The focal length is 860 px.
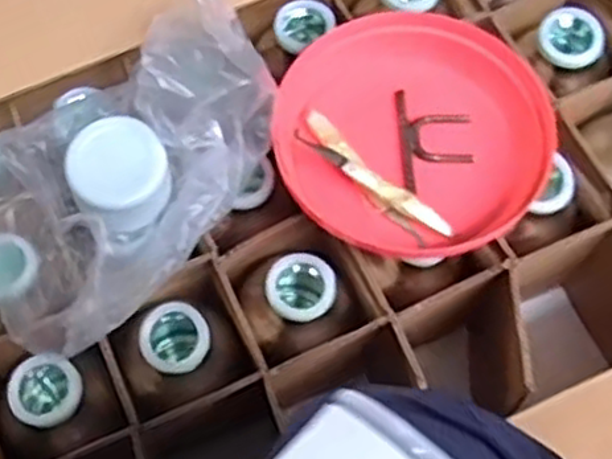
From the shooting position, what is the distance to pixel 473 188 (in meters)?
0.757

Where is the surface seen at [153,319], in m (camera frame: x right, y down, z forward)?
(-0.126, 0.074, 0.699)

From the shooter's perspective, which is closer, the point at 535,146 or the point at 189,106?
the point at 189,106

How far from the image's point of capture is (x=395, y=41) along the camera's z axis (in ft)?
2.605

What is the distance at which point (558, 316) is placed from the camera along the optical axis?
1099mm

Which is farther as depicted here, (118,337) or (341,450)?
(118,337)

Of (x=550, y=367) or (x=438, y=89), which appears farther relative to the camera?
(x=550, y=367)

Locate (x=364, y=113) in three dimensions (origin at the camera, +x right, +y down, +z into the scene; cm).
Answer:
(5.2, -10.7, 80.1)

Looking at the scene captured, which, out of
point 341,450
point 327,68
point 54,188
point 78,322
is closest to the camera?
point 341,450

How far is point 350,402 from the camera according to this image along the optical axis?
12.67 inches

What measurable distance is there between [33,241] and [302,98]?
0.274 metres

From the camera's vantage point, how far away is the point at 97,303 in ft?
2.197

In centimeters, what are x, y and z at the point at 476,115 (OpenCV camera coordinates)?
(15.1, -10.2, 78.6)

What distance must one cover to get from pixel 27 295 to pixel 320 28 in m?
0.379

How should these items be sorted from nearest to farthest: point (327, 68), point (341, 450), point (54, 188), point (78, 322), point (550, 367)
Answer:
point (341, 450)
point (78, 322)
point (54, 188)
point (327, 68)
point (550, 367)

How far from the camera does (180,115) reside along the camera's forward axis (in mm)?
684

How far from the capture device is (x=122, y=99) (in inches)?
29.95

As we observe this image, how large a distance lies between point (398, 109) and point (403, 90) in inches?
0.71

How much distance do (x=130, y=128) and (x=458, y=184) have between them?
286 mm

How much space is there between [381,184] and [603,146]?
0.730 ft

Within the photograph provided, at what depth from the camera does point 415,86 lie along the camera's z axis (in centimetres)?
79.6

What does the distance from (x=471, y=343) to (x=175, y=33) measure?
0.452m

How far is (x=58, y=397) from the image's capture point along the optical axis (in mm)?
691
